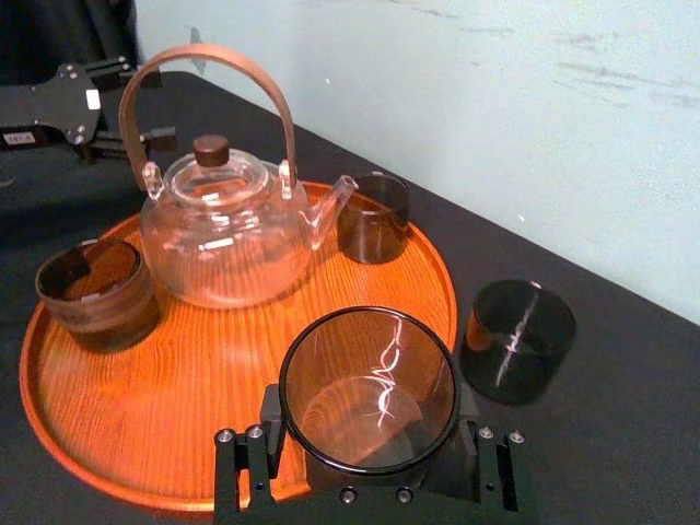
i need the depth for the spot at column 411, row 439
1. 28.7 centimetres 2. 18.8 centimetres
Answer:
2
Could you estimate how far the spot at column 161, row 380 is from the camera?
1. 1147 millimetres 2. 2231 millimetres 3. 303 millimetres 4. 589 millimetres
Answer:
3
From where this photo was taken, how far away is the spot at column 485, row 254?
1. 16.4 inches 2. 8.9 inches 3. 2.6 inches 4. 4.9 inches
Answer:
1
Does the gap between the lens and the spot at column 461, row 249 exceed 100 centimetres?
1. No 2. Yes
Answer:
1
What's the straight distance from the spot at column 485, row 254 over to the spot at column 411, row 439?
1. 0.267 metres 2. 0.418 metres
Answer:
1
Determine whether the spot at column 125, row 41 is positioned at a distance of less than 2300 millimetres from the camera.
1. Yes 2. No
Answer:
1
